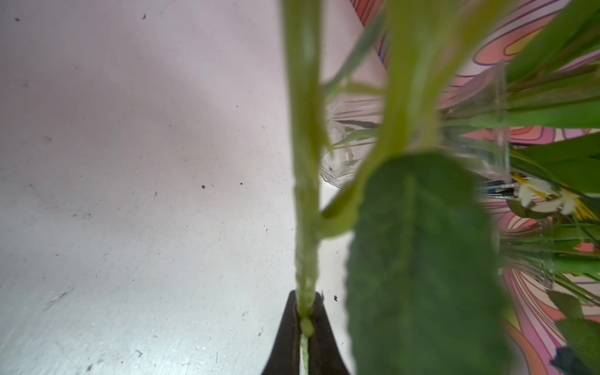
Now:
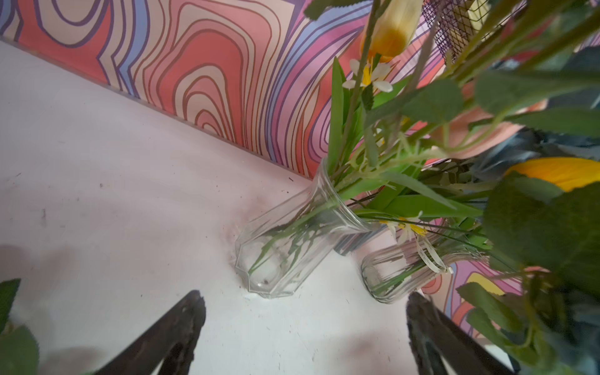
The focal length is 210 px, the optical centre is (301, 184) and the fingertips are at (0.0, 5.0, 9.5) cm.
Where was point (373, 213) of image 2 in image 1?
[524, 162]
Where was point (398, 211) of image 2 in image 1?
[564, 175]
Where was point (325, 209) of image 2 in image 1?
[465, 126]
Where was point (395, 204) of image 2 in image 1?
[569, 166]
